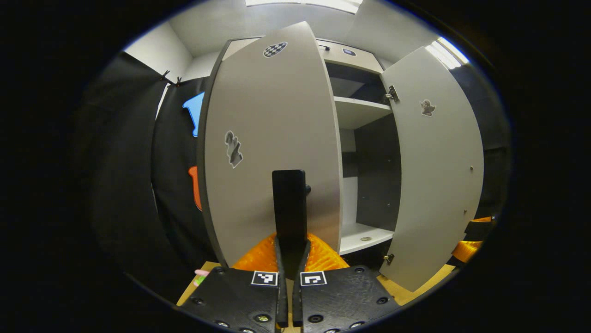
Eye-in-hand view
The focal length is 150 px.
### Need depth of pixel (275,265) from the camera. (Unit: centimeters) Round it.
about 8 centimeters

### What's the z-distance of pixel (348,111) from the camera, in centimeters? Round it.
about 29 centimeters

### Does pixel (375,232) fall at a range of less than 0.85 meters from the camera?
yes

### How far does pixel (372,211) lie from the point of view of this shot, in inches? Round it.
about 16 inches

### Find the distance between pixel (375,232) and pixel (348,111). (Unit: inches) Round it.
about 15 inches

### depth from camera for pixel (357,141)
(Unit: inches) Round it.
about 17 inches

